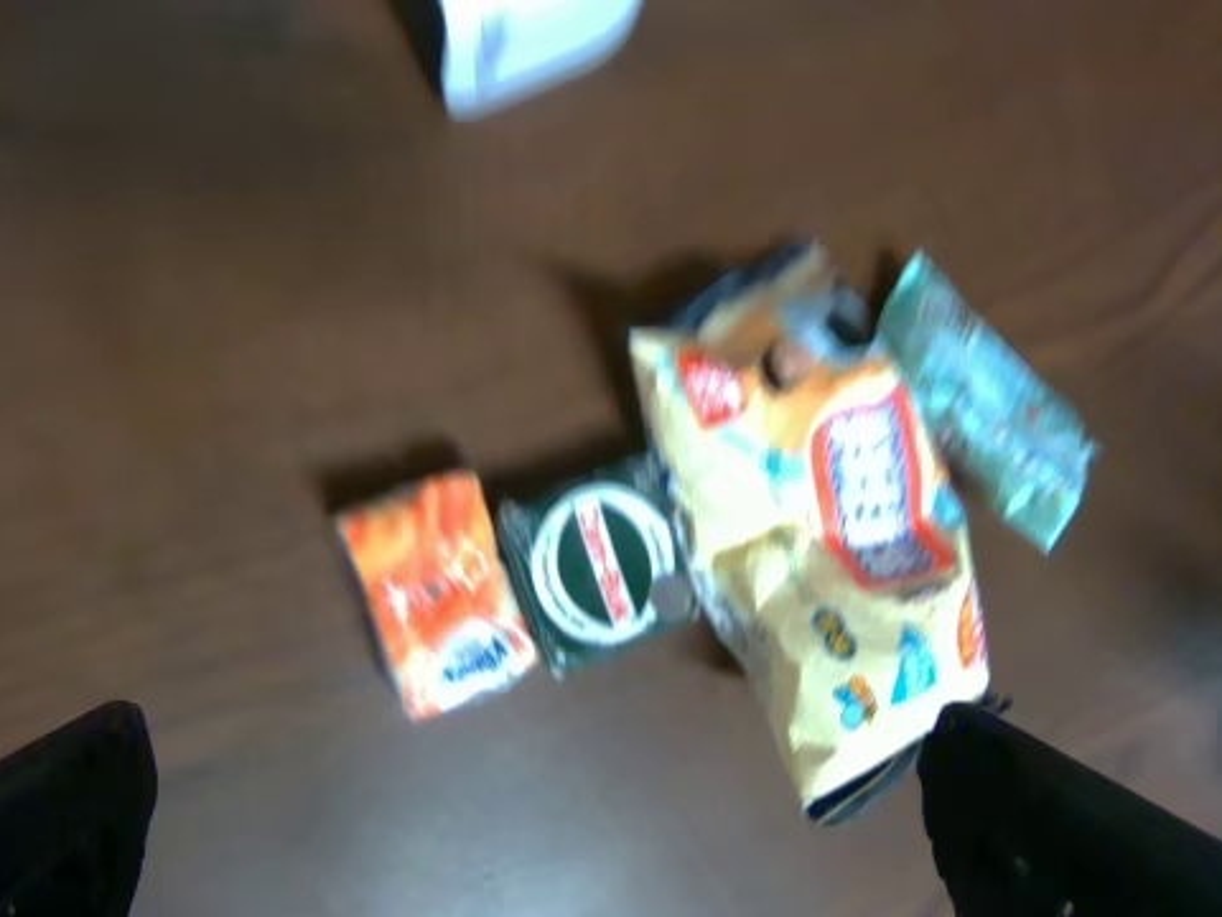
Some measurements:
If the orange packet at (418, 538) stays put, which way does the pale green packet at (1009, 429) go to reach it, right or left? Left
Is the orange packet at (418, 538) wider than what fits between fingers that open to 2 cm? Yes
